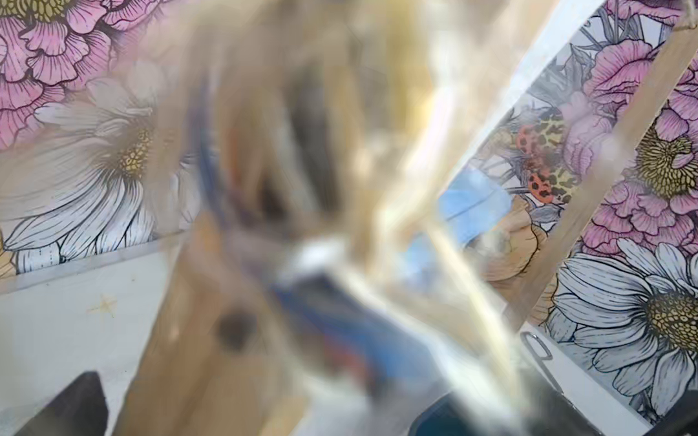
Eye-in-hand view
Relative to the camera, pixel (53, 247) sits at a depth of 47.6 cm.
The vector from pixel (638, 366) to pixel (230, 416) has a length of 88.0 cm.
The depth of pixel (24, 103) is 36.2 cm.
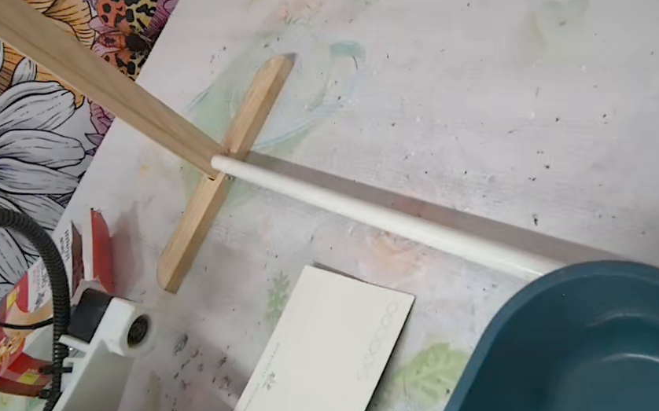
Relative to the camera, pixel (509, 357) sits at a depth of 20.8 cm.
The vector from pixel (155, 251) to pixel (589, 207) has a length of 40.2 cm.
The depth of pixel (199, 354) is 42.1 cm.
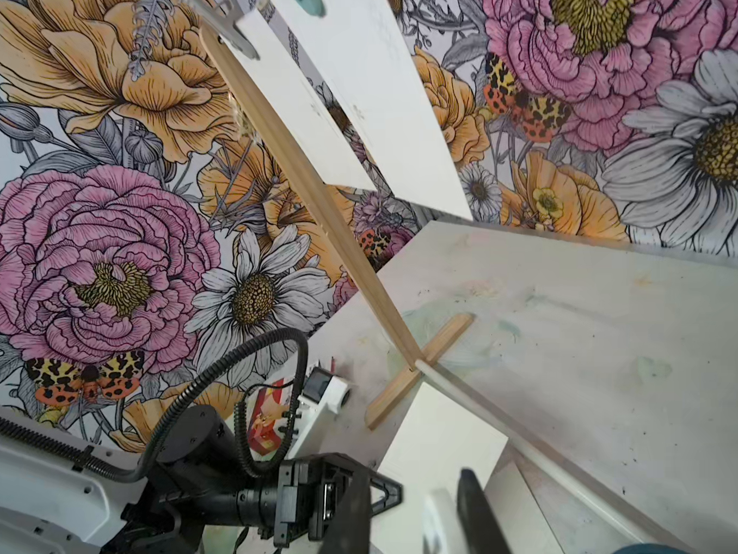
Relative to the camera, pixel (287, 233) sits at a depth of 78.0 cm.
The vector from pixel (667, 438) to pixel (287, 233) has a length of 68.5 cm.
The depth of pixel (667, 438) is 32.3 cm.
